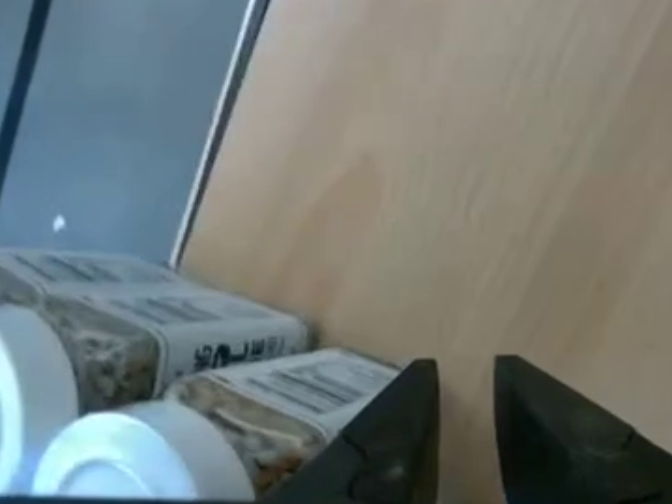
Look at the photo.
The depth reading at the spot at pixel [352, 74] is 20.7 cm.
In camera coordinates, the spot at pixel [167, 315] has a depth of 16.7 cm.
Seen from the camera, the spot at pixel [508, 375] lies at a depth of 9.2 cm.
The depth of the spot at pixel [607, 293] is 16.2 cm.
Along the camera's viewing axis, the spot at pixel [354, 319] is 20.3 cm out.
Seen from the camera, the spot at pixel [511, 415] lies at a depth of 8.7 cm.
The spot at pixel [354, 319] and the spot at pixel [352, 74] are 8.2 cm apart.
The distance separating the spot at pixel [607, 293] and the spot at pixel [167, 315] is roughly 12.1 cm.
